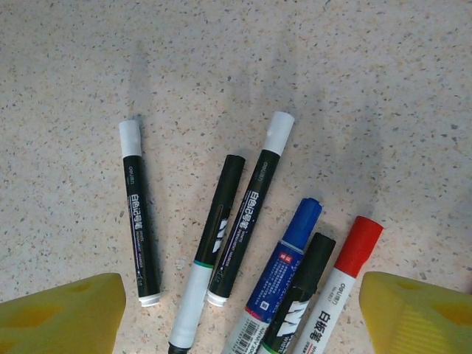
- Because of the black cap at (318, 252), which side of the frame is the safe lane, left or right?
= left
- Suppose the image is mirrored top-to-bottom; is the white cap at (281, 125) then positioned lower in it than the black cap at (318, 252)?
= yes
